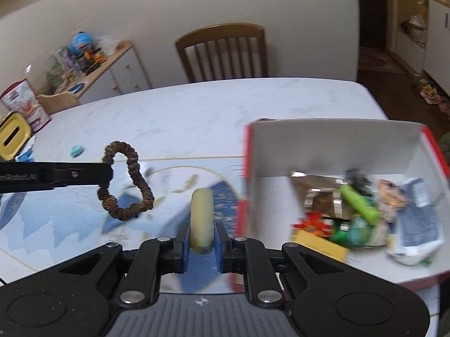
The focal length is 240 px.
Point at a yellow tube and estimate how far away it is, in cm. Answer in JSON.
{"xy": [201, 217], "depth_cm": 14.5}
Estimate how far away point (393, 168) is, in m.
0.289
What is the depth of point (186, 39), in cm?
102.0
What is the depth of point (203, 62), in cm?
114.5
